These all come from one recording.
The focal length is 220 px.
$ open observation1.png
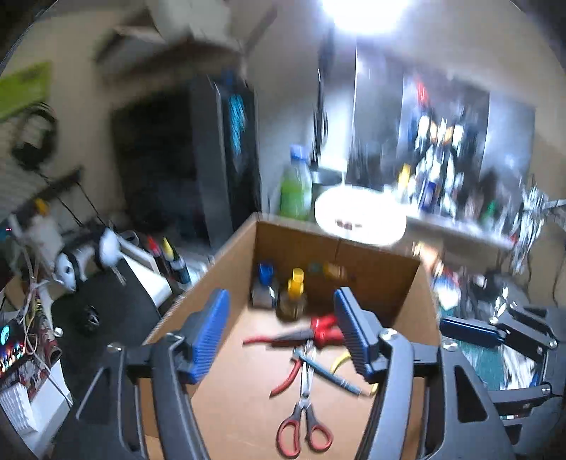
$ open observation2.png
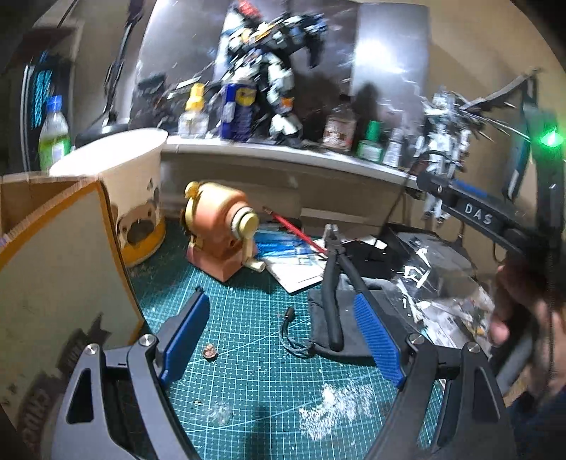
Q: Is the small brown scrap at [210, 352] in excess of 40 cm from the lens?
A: no
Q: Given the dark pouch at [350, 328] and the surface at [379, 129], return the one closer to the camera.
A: the dark pouch at [350, 328]
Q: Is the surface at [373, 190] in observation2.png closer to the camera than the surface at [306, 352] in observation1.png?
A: no
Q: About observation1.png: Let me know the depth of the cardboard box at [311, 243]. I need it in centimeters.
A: 32.1 cm
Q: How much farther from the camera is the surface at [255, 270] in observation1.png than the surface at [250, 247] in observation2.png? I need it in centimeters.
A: 13.2 cm
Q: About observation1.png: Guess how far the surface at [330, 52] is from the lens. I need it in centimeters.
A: 36.4 cm
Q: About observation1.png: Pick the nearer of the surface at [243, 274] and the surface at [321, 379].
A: the surface at [321, 379]
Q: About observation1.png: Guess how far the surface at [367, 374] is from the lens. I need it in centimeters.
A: 6.6 cm
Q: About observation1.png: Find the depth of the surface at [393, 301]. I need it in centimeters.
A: 31.6 cm
